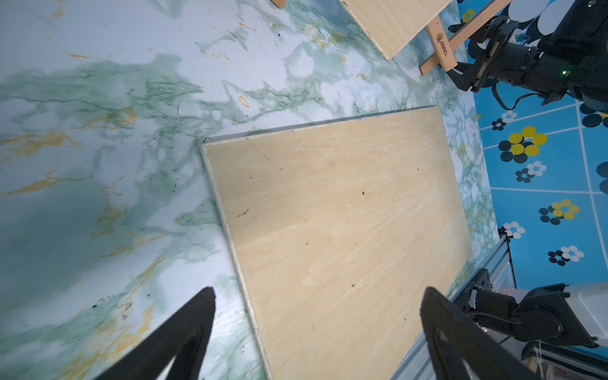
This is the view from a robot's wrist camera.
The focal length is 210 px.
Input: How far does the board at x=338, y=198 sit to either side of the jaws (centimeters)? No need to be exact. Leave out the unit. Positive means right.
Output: 3
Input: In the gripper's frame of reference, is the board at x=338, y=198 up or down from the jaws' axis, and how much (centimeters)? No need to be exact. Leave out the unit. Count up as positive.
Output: -4
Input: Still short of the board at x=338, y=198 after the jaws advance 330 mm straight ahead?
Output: Nope
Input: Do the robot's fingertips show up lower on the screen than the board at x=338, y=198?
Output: Yep
